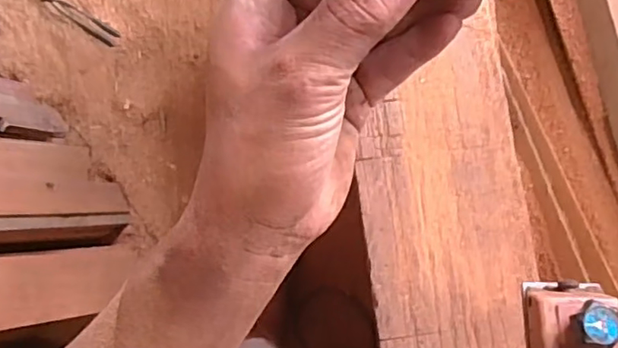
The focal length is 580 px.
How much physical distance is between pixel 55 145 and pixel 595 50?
1.170 metres

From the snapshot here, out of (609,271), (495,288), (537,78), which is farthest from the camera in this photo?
(537,78)

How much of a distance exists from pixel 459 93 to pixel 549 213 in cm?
24.8

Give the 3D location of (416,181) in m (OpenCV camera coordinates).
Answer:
(0.131, 0.010, 0.710)

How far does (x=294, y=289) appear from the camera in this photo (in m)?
1.284

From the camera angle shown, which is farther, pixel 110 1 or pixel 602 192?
pixel 110 1

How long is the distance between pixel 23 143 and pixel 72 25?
1.174 feet

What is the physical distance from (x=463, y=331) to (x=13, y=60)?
1.327 meters

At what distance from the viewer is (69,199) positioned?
121.2 cm

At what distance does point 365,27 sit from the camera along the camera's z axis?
204mm

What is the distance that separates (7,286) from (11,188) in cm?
19.6

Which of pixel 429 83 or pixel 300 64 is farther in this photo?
pixel 429 83

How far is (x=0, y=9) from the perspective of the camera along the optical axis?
1509mm

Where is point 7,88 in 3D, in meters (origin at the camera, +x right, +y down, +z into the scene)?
(-0.711, -0.201, 1.383)

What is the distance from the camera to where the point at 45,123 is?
4.537ft

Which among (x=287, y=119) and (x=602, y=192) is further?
(x=602, y=192)

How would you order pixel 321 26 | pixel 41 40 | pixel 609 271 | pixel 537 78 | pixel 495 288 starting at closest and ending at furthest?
pixel 321 26 → pixel 495 288 → pixel 609 271 → pixel 537 78 → pixel 41 40

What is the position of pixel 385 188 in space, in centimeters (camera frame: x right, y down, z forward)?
(9.3, 1.7, 70.7)

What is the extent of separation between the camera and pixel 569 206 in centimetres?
81.5

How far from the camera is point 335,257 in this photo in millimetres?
1310

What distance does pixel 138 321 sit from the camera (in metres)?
0.260

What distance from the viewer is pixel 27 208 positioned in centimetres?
112.8
